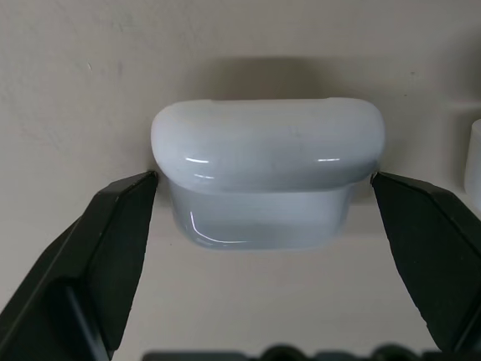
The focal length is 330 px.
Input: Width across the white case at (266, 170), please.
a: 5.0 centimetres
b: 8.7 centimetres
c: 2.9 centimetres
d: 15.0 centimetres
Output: a: 5.0 centimetres
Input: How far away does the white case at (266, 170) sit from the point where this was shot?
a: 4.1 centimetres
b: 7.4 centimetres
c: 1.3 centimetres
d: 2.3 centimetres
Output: b: 7.4 centimetres
